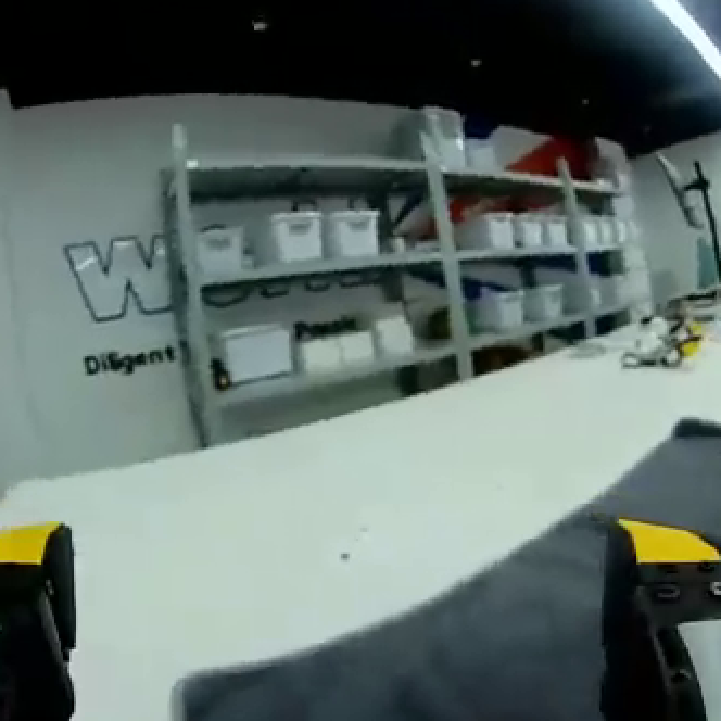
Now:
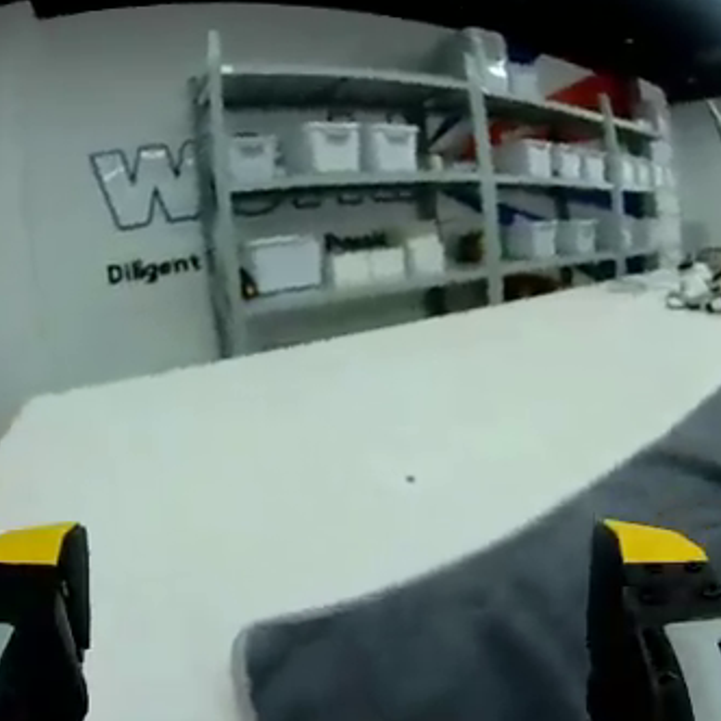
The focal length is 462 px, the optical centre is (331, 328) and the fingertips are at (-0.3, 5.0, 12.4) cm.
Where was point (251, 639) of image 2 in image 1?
[188, 686]
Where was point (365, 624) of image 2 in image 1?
[298, 673]
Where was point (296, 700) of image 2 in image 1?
out of view
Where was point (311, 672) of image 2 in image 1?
[240, 711]
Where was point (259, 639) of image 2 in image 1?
[194, 686]
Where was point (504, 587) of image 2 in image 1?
[418, 644]
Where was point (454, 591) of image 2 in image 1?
[380, 648]
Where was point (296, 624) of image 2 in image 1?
[234, 674]
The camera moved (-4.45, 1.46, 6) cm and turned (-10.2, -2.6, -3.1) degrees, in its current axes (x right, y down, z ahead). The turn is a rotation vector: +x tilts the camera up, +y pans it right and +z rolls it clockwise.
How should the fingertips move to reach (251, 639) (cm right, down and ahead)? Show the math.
In image 1: (188, 686)
Lens distortion: too large to triangulate
Estimated depth ≈ 22.4 cm
Right of the camera ≈ -4.7 cm
Down from the camera ≈ 18.3 cm
From the fingertips = (right, down, depth) − fingertips = (-4.7, 18.3, 22.4) − (-0.3, 5.0, 12.4) = (-4.4, 13.3, 10.0) cm
Between the fingers? no
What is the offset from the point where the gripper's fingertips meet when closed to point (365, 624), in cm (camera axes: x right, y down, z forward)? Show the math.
In image 1: (298, 673)
Lens distortion: too large to triangulate
Estimated depth ≈ 23.0 cm
Right of the camera ≈ 2.0 cm
Down from the camera ≈ 17.4 cm
From the fingertips = (right, down, depth) − fingertips = (2.0, 17.4, 23.0) − (-0.3, 5.0, 12.4) = (2.3, 12.4, 10.6) cm
Between the fingers? no
